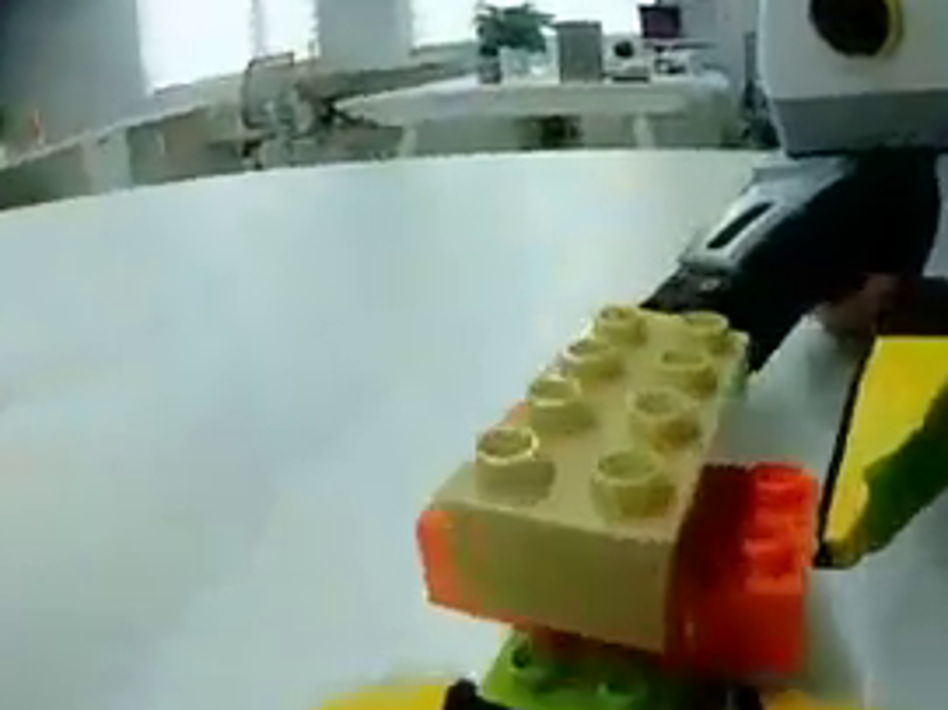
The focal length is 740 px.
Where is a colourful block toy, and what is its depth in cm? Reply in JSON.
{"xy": [550, 536], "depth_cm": 8.5}
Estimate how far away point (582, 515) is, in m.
0.09
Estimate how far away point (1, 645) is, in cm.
13.1
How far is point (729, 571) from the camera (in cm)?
9.8
